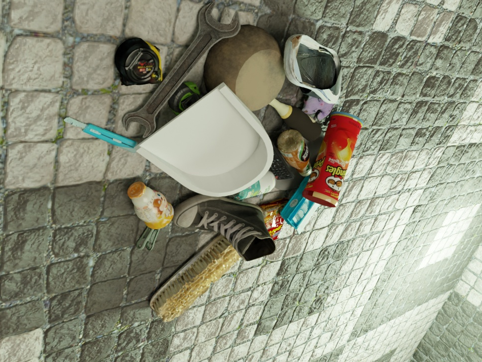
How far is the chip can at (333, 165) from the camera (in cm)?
109.6
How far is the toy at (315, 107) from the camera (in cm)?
105.1
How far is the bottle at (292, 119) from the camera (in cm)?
99.8
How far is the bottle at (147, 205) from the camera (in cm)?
87.9
